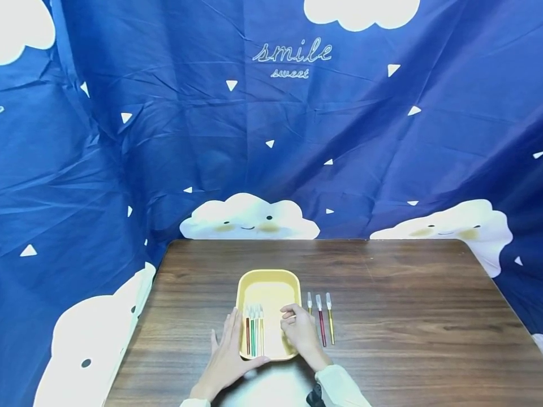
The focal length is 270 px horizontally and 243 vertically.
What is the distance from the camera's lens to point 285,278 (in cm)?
75.6

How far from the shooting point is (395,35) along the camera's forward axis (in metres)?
0.476

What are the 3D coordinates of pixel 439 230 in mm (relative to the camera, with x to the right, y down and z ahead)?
(536, 94, 861)

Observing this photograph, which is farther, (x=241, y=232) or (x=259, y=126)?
(x=241, y=232)

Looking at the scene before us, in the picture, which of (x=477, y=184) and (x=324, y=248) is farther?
(x=324, y=248)

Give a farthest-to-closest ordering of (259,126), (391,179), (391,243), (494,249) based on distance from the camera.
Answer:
(391,243), (494,249), (391,179), (259,126)

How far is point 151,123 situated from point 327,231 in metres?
0.627

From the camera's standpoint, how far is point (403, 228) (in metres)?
0.859

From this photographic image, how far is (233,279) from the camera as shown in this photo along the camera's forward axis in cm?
84.8

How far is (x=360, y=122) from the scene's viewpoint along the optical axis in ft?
1.943

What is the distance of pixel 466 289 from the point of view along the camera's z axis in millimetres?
784

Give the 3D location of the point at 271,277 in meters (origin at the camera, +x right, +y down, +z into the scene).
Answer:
(-0.001, 0.230, 0.756)

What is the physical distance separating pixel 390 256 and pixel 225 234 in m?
0.556

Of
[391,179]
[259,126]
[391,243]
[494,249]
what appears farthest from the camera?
[391,243]

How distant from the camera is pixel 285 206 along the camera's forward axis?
824mm

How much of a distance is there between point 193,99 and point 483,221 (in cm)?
89.3

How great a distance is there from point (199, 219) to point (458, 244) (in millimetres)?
862

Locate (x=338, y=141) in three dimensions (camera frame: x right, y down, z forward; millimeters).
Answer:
(156, -161, 627)

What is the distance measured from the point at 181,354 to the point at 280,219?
0.487 metres

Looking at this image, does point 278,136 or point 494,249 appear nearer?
point 278,136

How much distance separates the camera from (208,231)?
920 millimetres

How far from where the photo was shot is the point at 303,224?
0.888m

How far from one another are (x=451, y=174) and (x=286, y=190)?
16.03 inches
